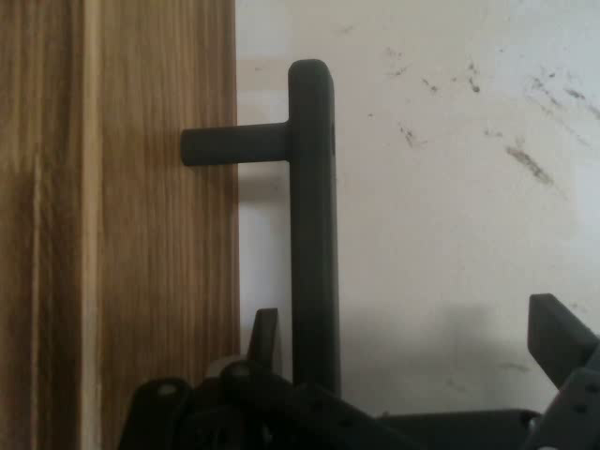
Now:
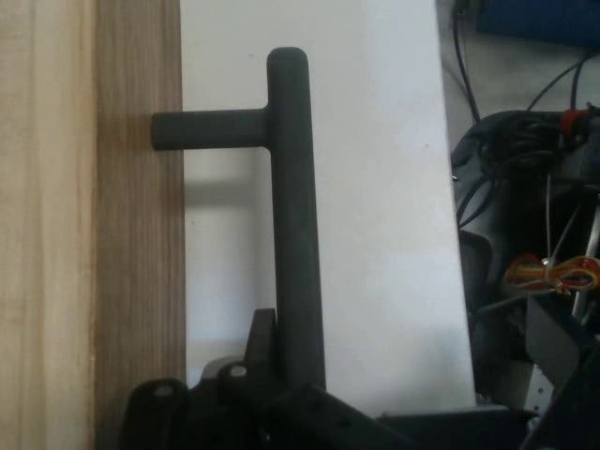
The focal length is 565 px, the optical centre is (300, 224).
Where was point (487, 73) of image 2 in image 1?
out of view
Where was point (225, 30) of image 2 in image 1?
out of view
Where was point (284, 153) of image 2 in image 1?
moved
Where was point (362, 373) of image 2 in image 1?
out of view
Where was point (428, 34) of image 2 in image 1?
out of view
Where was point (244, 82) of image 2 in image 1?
out of view
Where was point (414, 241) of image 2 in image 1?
out of view
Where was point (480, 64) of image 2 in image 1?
out of view
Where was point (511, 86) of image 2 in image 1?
out of view
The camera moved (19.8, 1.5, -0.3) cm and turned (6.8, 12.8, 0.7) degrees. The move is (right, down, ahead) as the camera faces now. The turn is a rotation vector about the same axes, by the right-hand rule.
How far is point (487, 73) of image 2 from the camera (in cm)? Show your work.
Same point in image 1: out of view, so can't triangulate
Estimated depth ~ 74.7 cm
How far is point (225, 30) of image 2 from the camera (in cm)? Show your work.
Same point in image 1: out of view, so can't triangulate
Estimated depth ~ 28.2 cm
